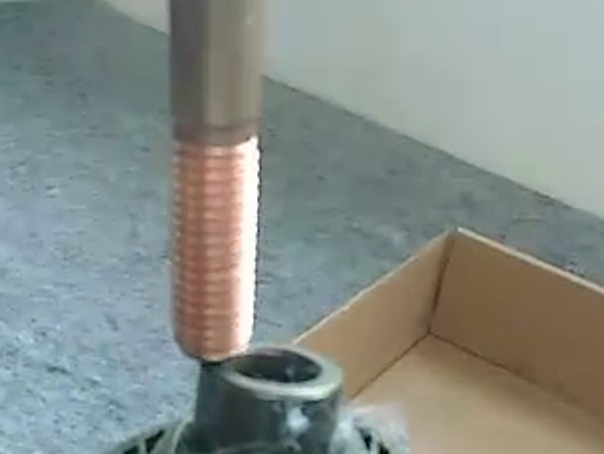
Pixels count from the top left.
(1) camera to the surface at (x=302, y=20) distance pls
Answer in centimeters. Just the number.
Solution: 59
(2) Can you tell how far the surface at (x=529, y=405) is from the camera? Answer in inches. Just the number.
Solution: 13
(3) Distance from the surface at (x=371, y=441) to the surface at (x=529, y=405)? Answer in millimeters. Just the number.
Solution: 243
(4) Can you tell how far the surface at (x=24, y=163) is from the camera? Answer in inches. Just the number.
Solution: 19
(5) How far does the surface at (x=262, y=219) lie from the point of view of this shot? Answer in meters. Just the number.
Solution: 0.45
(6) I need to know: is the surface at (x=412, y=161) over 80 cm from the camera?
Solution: No.
